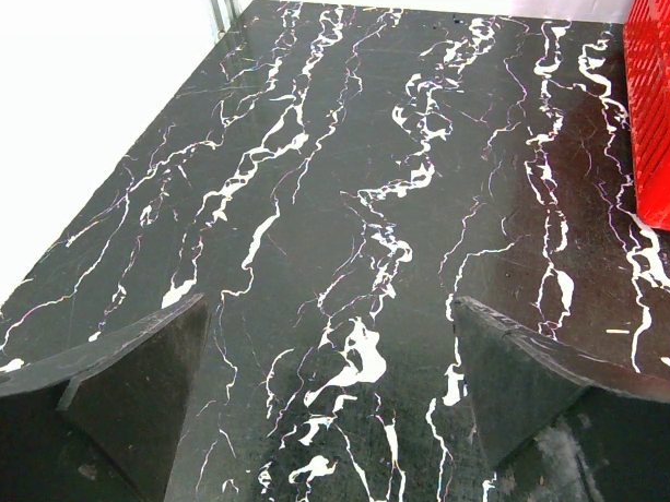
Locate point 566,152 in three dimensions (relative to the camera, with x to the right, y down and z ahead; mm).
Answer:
(177, -76, 325)

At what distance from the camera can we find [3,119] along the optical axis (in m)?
0.29

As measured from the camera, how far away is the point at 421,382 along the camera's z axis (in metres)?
0.23

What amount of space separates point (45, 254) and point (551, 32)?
497 millimetres

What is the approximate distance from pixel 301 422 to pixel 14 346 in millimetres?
185

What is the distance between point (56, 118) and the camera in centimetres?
32.2

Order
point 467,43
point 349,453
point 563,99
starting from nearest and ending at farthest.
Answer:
point 349,453, point 563,99, point 467,43

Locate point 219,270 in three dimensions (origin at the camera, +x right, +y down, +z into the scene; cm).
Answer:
(-7.6, 1.3, 28.0)

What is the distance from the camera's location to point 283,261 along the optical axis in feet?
0.92

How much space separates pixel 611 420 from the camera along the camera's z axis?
6.4 centimetres

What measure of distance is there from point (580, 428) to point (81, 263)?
0.31 metres

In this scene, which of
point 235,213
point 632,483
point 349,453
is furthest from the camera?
point 235,213

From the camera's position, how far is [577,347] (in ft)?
0.77

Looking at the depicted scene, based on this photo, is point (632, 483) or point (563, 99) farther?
point (563, 99)

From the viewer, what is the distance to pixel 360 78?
40.0 cm

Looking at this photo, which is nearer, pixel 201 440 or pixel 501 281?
pixel 201 440

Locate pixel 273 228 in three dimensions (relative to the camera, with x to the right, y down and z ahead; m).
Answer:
(-0.043, -0.016, 0.299)

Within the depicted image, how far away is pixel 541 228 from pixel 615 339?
0.08 m

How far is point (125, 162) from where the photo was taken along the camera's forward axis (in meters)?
0.35

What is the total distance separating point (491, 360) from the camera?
0.372ft

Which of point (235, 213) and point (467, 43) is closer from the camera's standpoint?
point (235, 213)

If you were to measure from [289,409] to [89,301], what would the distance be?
152 mm

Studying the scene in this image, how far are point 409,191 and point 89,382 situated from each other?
26.2 cm
